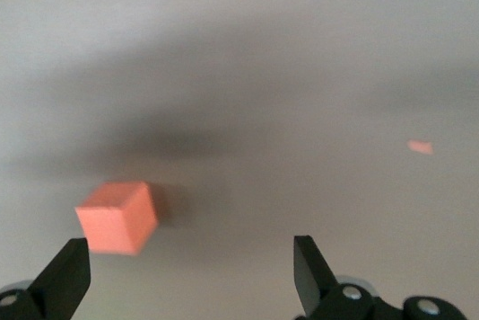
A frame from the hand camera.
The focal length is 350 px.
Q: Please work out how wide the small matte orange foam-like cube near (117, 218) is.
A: 3.3 in
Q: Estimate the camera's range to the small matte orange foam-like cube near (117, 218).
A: 14.5 in
